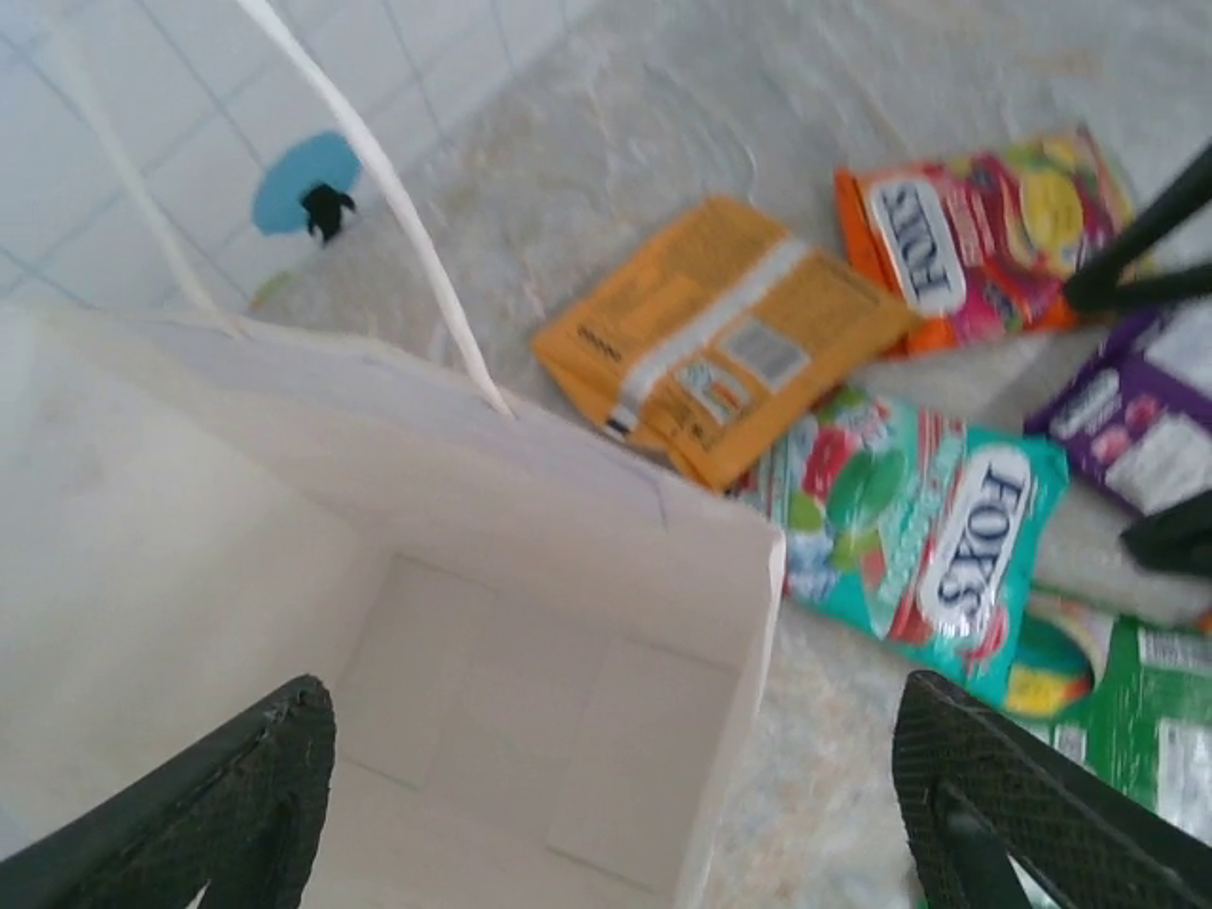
Prompt: Treated as a south-up map, would the green packet at 915,510 lie to the south of the red-yellow packet at 978,235?
Response: no

Prompt: Which side edge of the image, right or left, would the green packet at 915,510 reach if pushed sideways along the longest route out?
Response: left

Prompt: The green packet at 915,510 would vanish from the frame earliest under a pan in which direction, left or right?
Response: left

